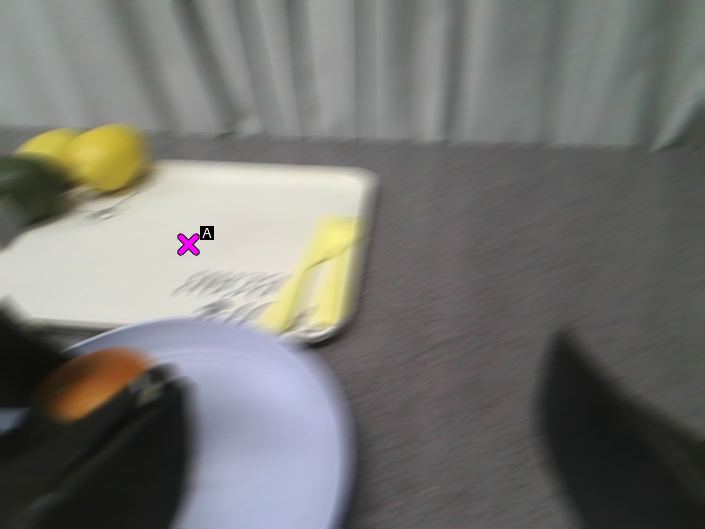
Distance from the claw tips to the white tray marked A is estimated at 16.7 inches.
